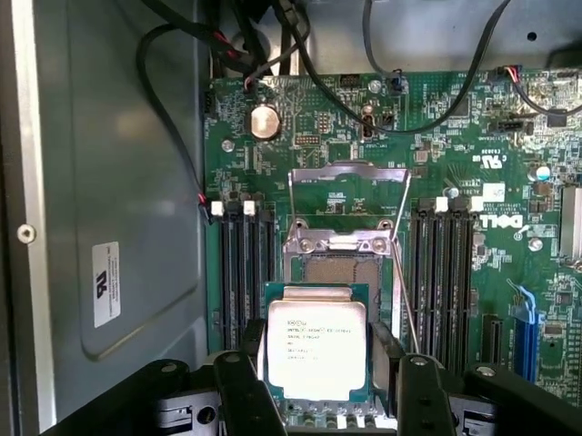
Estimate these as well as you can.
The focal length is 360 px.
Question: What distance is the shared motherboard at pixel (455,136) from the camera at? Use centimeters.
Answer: In this image, the depth of the shared motherboard at pixel (455,136) is roughly 22.2 cm.

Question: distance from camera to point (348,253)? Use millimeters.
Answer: Along the camera's viewing axis, point (348,253) is 225 mm out.

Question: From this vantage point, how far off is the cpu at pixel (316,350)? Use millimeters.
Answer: Seen from the camera, the cpu at pixel (316,350) lies at a depth of 139 mm.

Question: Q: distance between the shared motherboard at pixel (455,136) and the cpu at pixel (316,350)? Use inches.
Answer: Going straight from the shared motherboard at pixel (455,136) to the cpu at pixel (316,350) covers 6.4 in.

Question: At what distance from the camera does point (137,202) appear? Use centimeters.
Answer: The distance from the camera to point (137,202) is 15.8 cm.

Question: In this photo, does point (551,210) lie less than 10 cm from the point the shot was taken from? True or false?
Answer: False.

